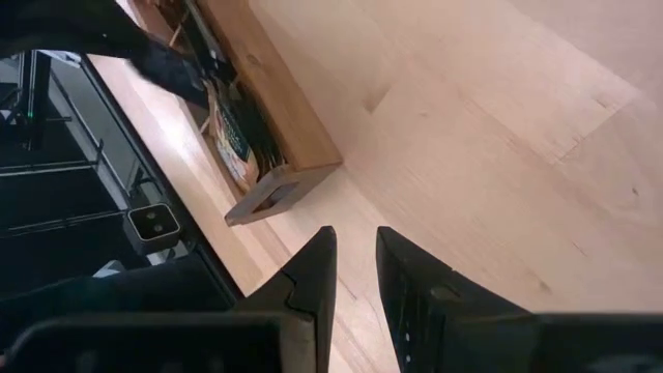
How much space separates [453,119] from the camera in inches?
7.61

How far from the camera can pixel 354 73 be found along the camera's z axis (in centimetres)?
22.8

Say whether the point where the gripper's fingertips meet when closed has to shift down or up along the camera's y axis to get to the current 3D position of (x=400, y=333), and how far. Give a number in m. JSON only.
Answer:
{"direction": "down", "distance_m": 0.019}

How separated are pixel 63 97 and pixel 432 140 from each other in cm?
327.7

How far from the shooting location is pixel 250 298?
0.201 ft

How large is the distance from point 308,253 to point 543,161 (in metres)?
0.15

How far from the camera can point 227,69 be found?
0.22 metres

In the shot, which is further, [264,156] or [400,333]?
[264,156]

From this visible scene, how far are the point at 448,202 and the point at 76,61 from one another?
1.870ft

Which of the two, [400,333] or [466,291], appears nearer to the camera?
[466,291]

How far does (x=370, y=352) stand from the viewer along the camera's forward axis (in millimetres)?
250

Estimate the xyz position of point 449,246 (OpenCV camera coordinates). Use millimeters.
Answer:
(72, 36, 204)

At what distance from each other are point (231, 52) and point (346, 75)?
0.08m

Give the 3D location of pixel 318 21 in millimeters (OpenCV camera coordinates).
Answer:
(-9, -118, 239)

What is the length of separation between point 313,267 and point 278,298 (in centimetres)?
1.5

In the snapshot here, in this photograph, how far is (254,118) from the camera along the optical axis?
208 mm

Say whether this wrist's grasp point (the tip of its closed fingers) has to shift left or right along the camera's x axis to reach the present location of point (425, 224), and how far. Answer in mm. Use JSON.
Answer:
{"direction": "right", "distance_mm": 49}

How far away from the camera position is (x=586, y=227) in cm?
16.2

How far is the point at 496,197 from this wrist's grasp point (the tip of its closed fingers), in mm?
112

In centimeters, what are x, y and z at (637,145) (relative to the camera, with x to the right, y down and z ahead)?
(13.6, -1.8, 14.7)

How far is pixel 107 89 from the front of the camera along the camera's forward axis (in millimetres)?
461

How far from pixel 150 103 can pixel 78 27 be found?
21.4 centimetres

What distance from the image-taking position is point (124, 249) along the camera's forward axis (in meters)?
2.08

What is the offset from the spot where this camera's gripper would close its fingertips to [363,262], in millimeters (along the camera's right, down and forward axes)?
(13, 37, 134)

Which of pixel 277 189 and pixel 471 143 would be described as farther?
pixel 277 189

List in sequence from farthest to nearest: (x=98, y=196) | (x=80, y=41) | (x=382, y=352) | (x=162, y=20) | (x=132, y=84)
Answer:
(x=98, y=196), (x=132, y=84), (x=162, y=20), (x=382, y=352), (x=80, y=41)

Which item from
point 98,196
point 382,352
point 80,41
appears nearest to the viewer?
point 80,41
